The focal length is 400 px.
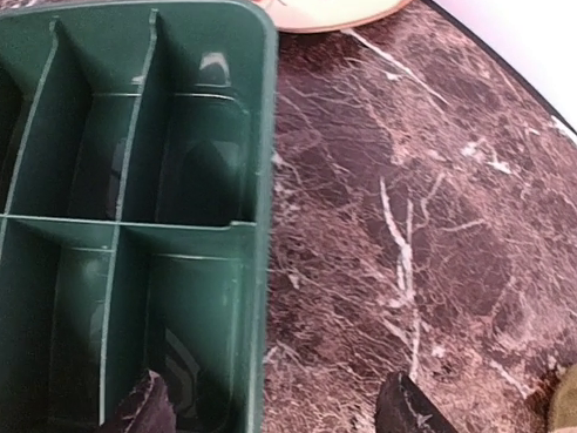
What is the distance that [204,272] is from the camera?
8.79 inches

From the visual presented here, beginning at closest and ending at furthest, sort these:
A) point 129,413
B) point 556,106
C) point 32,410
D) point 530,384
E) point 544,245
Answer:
1. point 129,413
2. point 32,410
3. point 530,384
4. point 544,245
5. point 556,106

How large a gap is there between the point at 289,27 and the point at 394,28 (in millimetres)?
99

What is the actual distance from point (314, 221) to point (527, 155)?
182mm

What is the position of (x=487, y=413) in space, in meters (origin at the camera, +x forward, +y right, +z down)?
(0.218, 0.130, 0.127)

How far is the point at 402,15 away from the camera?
302mm

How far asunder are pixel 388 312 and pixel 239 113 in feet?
0.51

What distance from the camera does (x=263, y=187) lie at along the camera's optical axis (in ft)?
0.51

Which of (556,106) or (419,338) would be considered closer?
(419,338)

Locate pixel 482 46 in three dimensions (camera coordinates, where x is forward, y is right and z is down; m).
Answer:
(0.319, 0.180, -0.156)

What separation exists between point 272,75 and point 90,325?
0.17m

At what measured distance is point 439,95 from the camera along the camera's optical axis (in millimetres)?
280

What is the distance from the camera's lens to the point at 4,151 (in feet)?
0.73

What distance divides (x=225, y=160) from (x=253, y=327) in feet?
0.43

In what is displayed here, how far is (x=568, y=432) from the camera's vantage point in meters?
0.20

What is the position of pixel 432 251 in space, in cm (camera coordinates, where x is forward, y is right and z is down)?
(24.5, 9.2, 2.2)

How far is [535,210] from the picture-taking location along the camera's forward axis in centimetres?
26.2

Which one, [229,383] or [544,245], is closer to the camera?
[229,383]

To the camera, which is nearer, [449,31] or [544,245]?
[544,245]

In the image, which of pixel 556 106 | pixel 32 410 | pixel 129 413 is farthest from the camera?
pixel 556 106

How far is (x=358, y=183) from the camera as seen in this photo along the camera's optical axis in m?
0.25

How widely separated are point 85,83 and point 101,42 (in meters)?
0.04

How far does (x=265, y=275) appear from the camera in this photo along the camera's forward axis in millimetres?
146
